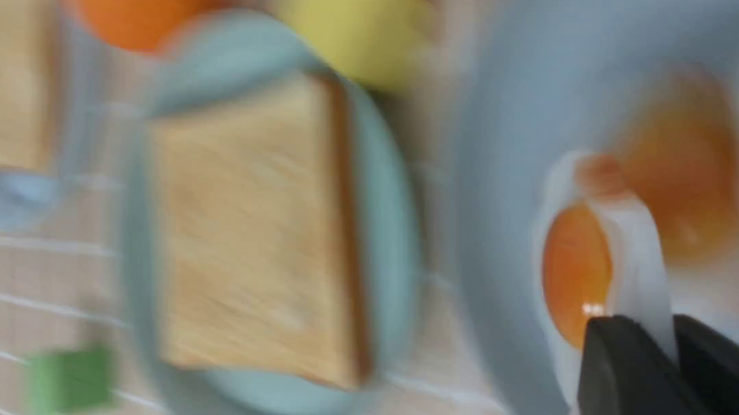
Depth to pixel <671, 143>, please.
a: 0.36 m
b: 0.70 m
c: 0.18 m
c: 0.18 m
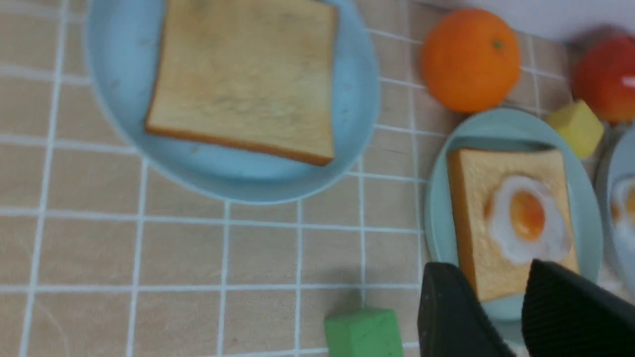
Depth to pixel <600, 201>, please.
a: 1.49 m
b: 0.44 m
c: 0.81 m
d: 0.24 m
b: 0.44 m
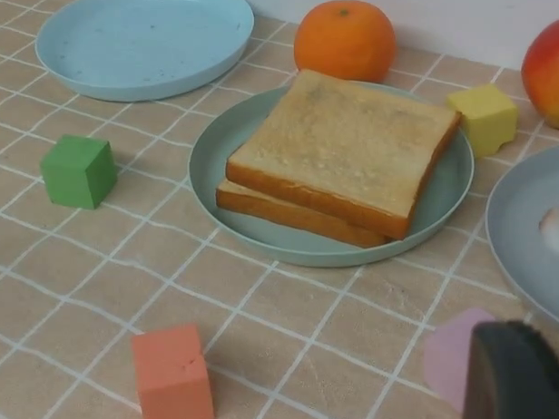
Depth to pixel <113, 212>, please.
a: 1.64 m
b: 0.54 m
c: 1.14 m
d: 0.79 m
b: 0.54 m
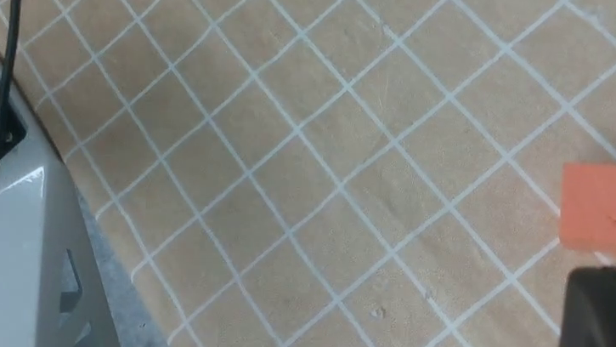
Depth to pixel <69, 24>, please.
a: 0.54 m
b: 0.14 m
c: 0.21 m
d: 0.34 m
a: 0.54 m
